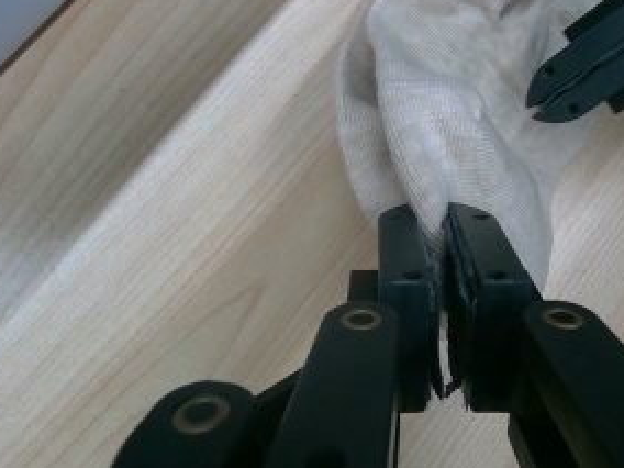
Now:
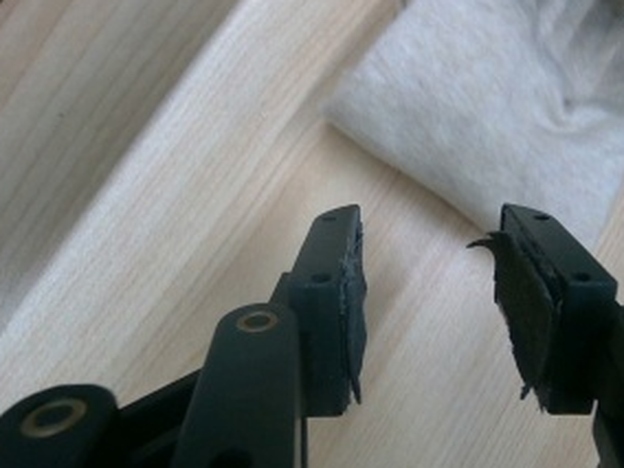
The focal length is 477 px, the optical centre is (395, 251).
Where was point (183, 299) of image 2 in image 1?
[207, 260]
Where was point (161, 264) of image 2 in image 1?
[192, 227]
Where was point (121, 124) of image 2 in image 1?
[172, 102]
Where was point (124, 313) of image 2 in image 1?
[155, 266]
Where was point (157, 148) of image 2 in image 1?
[199, 126]
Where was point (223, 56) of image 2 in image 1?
[265, 51]
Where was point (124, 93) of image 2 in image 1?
[176, 76]
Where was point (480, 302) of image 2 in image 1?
hidden
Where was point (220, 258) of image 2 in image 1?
[244, 227]
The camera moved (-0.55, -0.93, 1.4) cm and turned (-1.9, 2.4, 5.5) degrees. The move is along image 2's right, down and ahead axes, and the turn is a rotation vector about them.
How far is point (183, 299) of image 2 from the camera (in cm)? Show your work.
Match in image 1: (207, 260)
Lens distortion: small
With the camera's turn undone = (207, 260) rotated by (1.9, -2.4, -5.5) degrees = (185, 263)
Disparity in y = 263 − 299 = -36 px
Pixels from centre = 263 − 251 = 12 px
Depth = (focal length × move down − pixels from centre × move ahead) / disparity = (477 × (-0.93) − 12 × 1.4) / (-36) = (-443.61 − 16.8) / (-36) = -460.41 / (-36) = 12.8 cm
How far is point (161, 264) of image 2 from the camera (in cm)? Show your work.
Match in image 1: (192, 227)
Lens distortion: small
With the camera's turn undone = (192, 227) rotated by (1.9, -2.4, -5.5) degrees = (165, 231)
Disparity in y = 231 − 264 = -33 px
Pixels from centre = 231 − 251 = -20 px
Depth = (focal length × move down − pixels from centre × move ahead) / disparity = (477 × (-0.93) − (-20) × 1.4) / (-33) = (-443.61 − (-28)) / (-33) = -415.61 / (-33) = 12.6 cm
